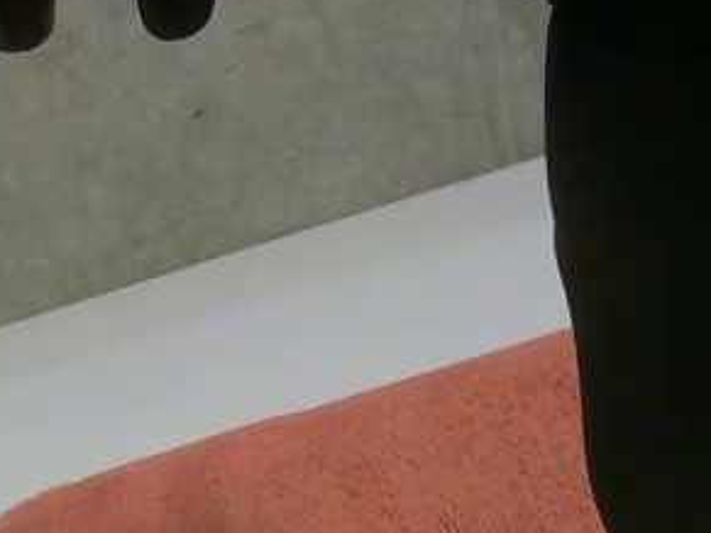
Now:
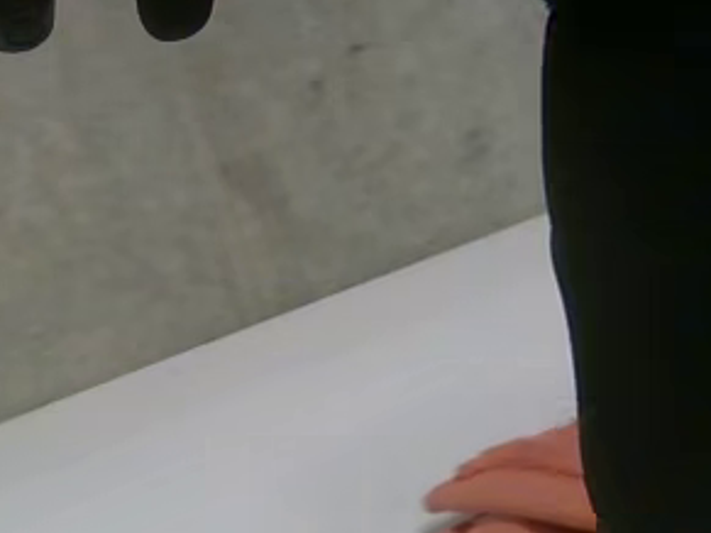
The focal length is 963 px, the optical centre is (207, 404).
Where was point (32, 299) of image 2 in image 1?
[289, 121]
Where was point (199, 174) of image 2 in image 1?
out of view
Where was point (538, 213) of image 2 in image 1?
out of view
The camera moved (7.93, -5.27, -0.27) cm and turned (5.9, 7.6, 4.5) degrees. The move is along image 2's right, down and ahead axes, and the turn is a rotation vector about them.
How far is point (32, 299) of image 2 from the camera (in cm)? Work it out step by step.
Match in image 1: (289, 121)
Lens distortion: small
With the camera's turn undone = (289, 121) rotated by (-5.9, -7.6, -4.5) degrees = (143, 226)
Disparity in x = 143 - 32 = 111 px
Pixels from centre = 143 - 207 = -64 px
Depth = (focal length * move right - pixels from centre * move ahead) / disparity = (963 * 7.93 - (-64) * (-0.27)) / 111 = (7636.59 - 17.28) / 111 = 7619.31 / 111 = 68.6 cm
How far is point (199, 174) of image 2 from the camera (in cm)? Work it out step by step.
Match in image 1: out of view, so can't triangulate
Depth: about 69.9 cm
